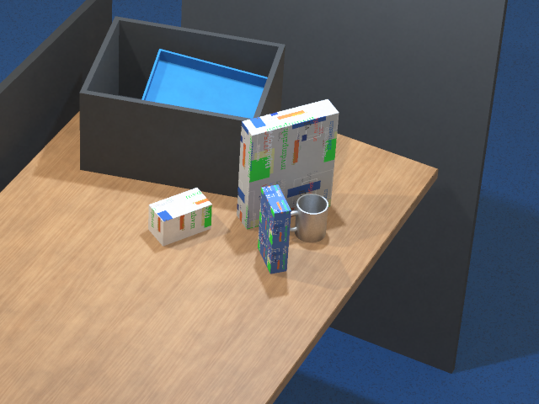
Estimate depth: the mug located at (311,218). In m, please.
4.8 m
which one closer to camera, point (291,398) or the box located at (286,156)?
The box located at (286,156)
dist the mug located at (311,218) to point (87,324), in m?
0.6 m
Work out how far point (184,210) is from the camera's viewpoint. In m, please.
4.8 m
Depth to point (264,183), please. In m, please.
4.8 m
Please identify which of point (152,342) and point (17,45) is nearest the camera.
Point (152,342)
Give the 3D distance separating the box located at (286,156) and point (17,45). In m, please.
2.3 m
